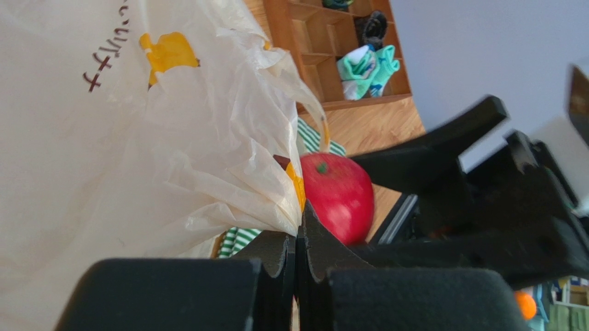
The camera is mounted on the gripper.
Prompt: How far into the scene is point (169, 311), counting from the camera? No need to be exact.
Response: 3 centimeters

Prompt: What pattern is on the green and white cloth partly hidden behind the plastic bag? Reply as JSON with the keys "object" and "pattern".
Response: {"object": "green and white cloth", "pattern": "striped"}

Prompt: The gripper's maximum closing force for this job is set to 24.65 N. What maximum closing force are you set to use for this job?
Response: My maximum closing force is set to 24.65 N.

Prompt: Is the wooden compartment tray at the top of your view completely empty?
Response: No, it has items in it.

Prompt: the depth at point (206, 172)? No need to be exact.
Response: 12 centimeters

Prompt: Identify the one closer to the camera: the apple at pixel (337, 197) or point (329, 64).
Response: the apple at pixel (337, 197)

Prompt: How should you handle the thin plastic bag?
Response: Grip it gently and move slowly so the thin plastic doesn't tear or snag on your fingers.

